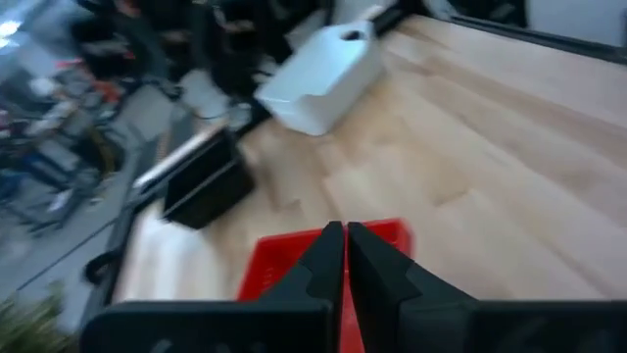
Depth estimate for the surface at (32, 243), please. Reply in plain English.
The surface at (32, 243) sits about 3.82 meters away.
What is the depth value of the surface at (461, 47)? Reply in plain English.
The surface at (461, 47) sits about 0.48 meters away.
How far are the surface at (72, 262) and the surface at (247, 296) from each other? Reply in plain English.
I get 3.42 meters.
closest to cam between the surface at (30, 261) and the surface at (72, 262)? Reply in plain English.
The surface at (72, 262) is the nearer one.
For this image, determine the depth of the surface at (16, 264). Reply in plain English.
About 3.65 meters.
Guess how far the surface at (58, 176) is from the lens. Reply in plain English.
That's 3.73 meters.
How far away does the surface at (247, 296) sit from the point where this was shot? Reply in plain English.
Its depth is about 0.30 meters.
